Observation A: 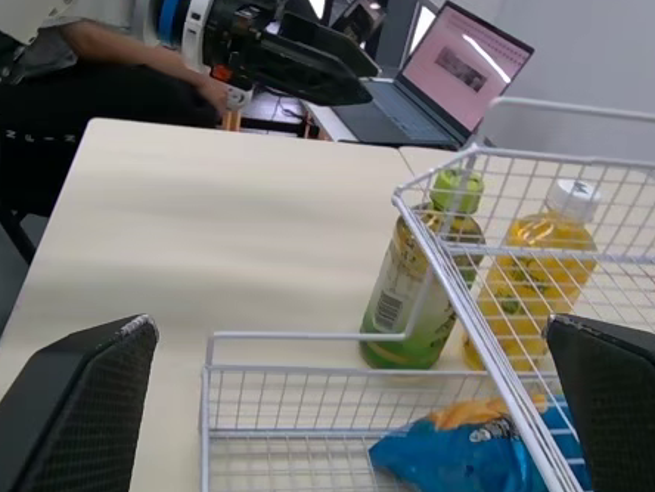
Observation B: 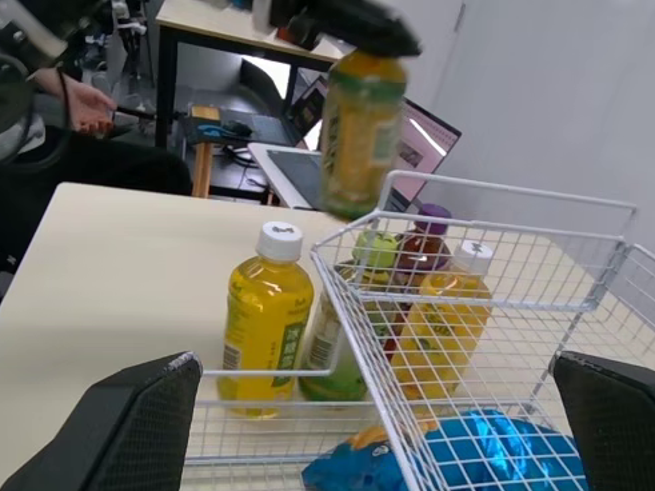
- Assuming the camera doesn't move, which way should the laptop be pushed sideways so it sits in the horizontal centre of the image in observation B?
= left
